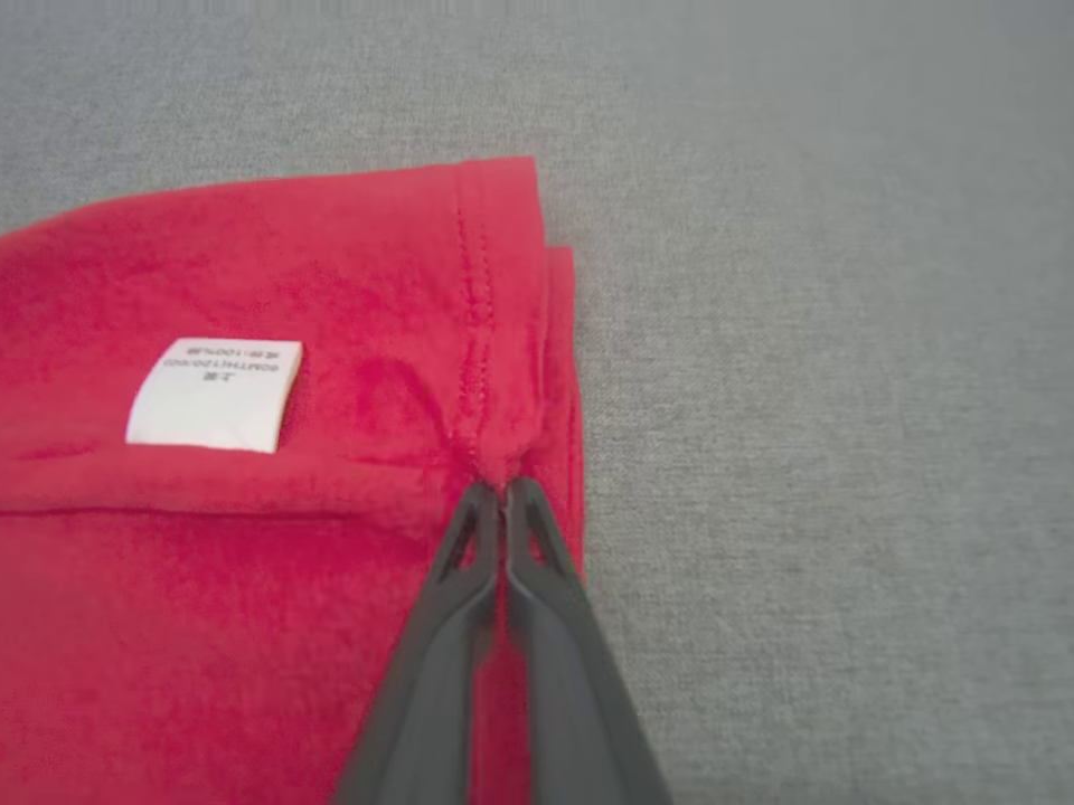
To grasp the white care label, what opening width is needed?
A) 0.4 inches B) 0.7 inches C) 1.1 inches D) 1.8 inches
C)

